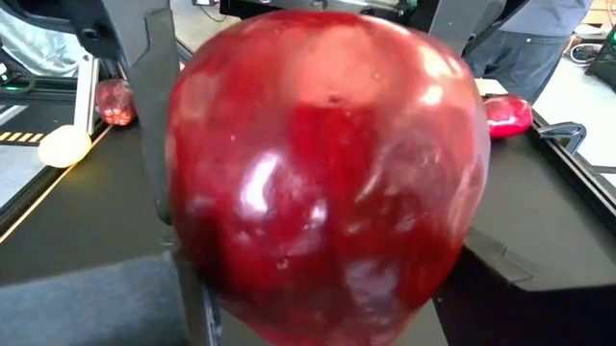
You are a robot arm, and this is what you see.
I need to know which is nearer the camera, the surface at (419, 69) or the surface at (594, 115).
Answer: The surface at (419, 69)
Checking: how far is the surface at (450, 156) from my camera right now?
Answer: 6.4 centimeters
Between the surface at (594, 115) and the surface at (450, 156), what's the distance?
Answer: 325.5 centimeters
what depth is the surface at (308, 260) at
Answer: 6.4 centimeters
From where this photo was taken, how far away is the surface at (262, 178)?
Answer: 5.8 centimeters
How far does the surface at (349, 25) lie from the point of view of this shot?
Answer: 6.6 centimeters
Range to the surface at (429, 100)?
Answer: 6.2 centimeters
